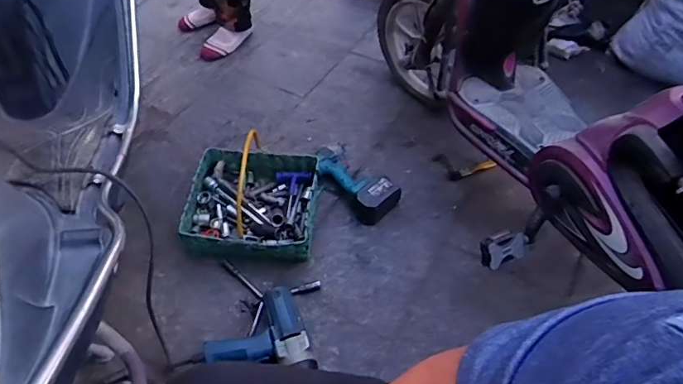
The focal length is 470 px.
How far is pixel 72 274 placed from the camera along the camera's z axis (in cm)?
61.8

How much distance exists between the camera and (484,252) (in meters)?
1.030

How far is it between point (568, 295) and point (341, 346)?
56.8cm

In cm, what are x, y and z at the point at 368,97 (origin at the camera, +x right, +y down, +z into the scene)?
(8.8, -31.2, 154.8)

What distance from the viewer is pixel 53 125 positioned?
1003mm

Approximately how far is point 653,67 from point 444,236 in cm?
114.5

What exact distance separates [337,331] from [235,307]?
243 millimetres

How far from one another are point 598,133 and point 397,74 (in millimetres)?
783

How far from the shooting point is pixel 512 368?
0.340 m

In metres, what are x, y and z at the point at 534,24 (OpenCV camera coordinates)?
(0.443, -0.386, 1.100)

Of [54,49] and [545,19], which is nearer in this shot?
[54,49]

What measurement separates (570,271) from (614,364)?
1.011m

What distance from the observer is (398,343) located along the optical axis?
105.8 cm

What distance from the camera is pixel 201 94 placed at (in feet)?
5.071

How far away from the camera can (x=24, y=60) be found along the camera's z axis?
3.097 feet

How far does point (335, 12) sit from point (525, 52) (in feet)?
3.220

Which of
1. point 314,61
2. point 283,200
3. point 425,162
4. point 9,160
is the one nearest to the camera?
point 9,160

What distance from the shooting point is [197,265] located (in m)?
1.149

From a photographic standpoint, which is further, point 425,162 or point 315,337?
point 425,162

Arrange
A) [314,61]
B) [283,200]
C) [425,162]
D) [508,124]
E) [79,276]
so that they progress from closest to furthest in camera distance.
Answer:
[79,276], [508,124], [283,200], [425,162], [314,61]

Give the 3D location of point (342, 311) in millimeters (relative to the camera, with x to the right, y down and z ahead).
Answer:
(1, 276, 1094)

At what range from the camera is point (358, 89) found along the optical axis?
1.575 meters

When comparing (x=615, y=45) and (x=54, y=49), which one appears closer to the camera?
(x=54, y=49)
